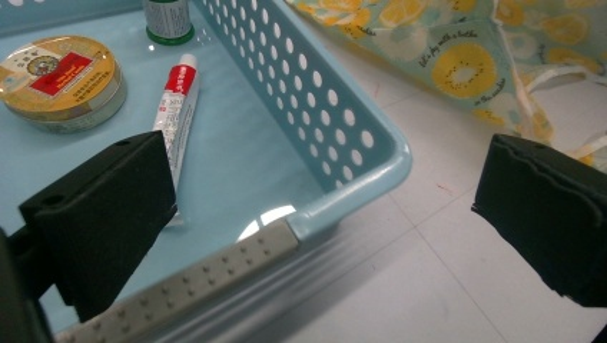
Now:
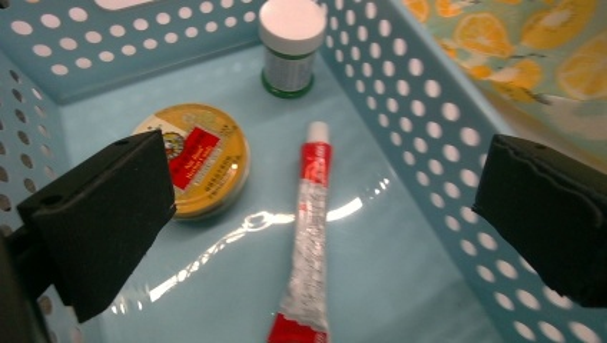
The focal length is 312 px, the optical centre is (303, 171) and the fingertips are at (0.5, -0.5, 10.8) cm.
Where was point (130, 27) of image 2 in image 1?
out of view
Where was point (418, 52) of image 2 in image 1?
out of view
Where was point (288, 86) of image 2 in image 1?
[166, 32]
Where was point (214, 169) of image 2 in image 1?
[83, 81]
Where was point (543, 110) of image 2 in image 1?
[373, 42]
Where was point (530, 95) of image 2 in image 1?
[362, 30]
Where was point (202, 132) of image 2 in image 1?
[76, 55]
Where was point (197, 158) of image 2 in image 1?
[69, 74]
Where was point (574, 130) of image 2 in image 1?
[396, 55]
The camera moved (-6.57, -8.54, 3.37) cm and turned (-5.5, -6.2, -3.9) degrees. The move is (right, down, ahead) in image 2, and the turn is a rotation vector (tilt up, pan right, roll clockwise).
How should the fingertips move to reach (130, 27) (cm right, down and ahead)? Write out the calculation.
In image 1: out of view, so can't triangulate
Depth ≈ 20.3 cm
Right of the camera ≈ -11.4 cm
Down from the camera ≈ -9.5 cm
From the fingertips = (right, down, depth) − fingertips = (-11.4, -9.5, 20.3) − (0.5, -0.5, 10.8) = (-11.9, -9.0, 9.5) cm
Is that point where the fingertips would close? no
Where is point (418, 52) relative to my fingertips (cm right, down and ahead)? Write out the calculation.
In image 1: out of view, so can't triangulate
Depth ≈ 15.3 cm
Right of the camera = (x − centre x) × depth ÷ focal length = (418 − 303) × 15.3 ÷ 312 = 5.6 cm
Down from the camera = (y − centre y) × depth ÷ focal length = (52 − 171) × 15.3 ÷ 312 = -5.8 cm
From the fingertips = (right, down, depth) − fingertips = (5.6, -5.8, 15.3) − (0.5, -0.5, 10.8) = (5.1, -5.3, 4.5) cm
Is that point where the fingertips would close? no
